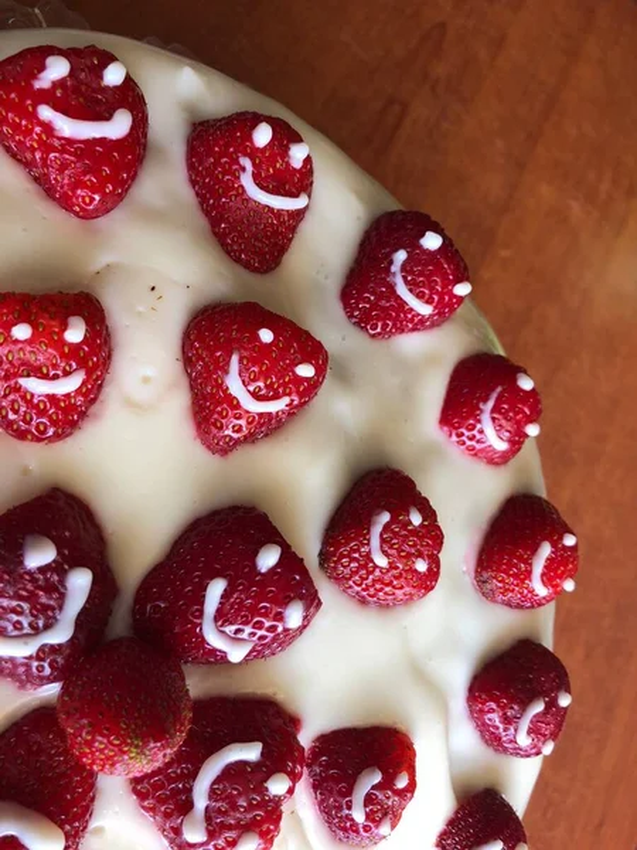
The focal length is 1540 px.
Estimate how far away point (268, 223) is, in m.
0.331
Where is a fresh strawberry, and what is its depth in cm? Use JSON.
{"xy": [227, 591], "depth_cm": 30.7}
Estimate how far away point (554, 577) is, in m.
0.360
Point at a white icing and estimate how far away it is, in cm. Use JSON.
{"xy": [87, 126], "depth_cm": 30.2}
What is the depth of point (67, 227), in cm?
31.7
